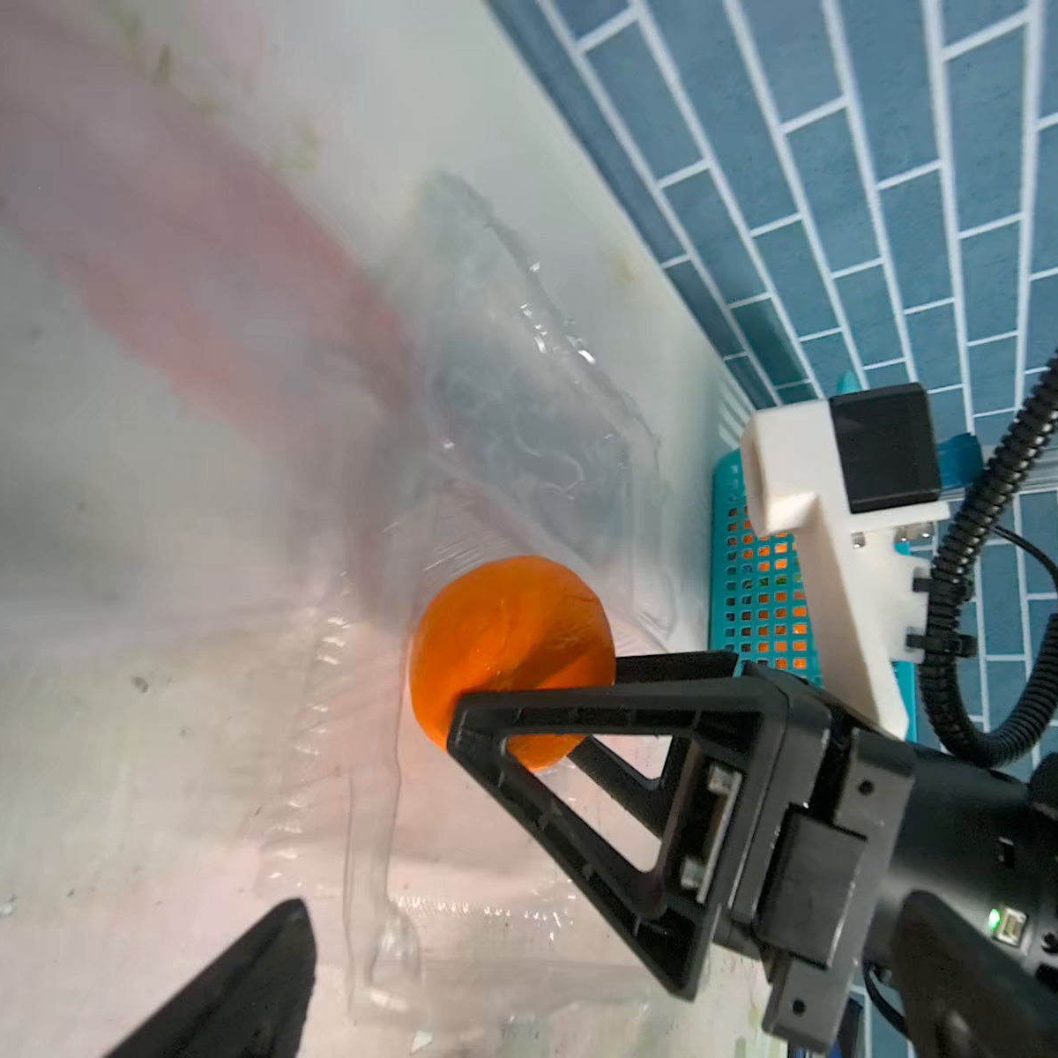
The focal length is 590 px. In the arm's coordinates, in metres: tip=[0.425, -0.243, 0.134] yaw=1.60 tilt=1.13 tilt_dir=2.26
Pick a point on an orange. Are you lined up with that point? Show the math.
Orange: at (515, 629)
Going straight down, the gripper lands at: (209, 800)
Offset right in the image ≈ 0.041 m
Offset up in the image ≈ 0.042 m
Image right, in the arm's axes = (cos(yaw), sin(yaw)) = (cos(1.60), sin(1.60)) = (-0.029, 1.000)
Image up, in the arm's axes = (-sin(yaw), cos(yaw)) = (-1.000, -0.029)
Move = offset right × image right + offset up × image up = 0.041 × (-0.029, 1.000) + 0.042 × (-1.000, -0.029) = (-0.043, 0.040) m
New position = tip + move = (0.425, -0.243) + (-0.043, 0.040) = (0.382, -0.203) m
Length of the move = √((-0.043)² + 0.040²) = 0.059 m
Lined up (within 0.02 m)? 0.059 ≥ 0.02, so no
